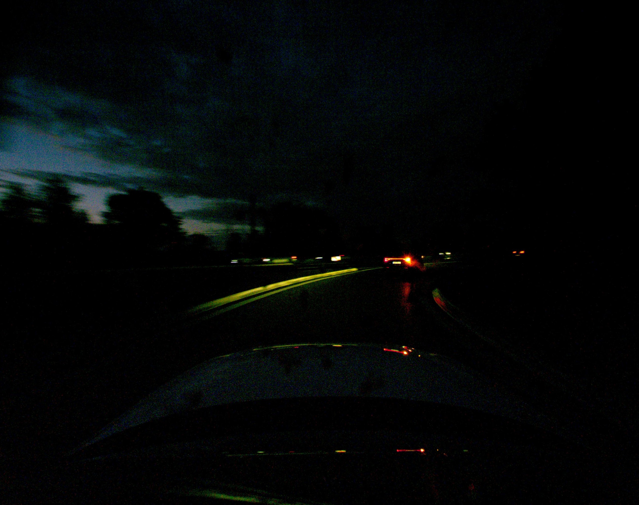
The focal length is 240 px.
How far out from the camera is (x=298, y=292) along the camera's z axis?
29.7 ft

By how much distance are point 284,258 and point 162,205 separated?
905 inches

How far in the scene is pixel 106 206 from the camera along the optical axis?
34961mm

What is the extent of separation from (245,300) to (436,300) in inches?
240

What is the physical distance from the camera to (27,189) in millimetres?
32328

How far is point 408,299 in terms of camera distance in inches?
310

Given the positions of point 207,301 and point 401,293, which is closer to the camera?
point 207,301

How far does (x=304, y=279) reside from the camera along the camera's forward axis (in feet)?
41.7

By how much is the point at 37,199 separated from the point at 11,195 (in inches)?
84.3

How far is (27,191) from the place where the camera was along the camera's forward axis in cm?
3255

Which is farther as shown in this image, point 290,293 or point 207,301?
point 290,293

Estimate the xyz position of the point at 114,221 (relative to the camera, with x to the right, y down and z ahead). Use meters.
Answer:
(-31.37, -4.37, 35.82)

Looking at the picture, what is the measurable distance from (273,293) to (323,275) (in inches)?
241

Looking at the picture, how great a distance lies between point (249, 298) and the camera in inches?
306

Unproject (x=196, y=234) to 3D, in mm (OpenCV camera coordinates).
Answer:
(-26211, -3304, 49101)

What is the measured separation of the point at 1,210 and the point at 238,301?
141 ft

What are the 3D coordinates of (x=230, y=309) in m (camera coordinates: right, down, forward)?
(-2.49, 1.53, 6.35)

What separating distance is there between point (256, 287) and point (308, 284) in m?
2.67

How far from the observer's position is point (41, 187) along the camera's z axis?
32.6 meters

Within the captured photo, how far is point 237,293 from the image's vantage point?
321 inches
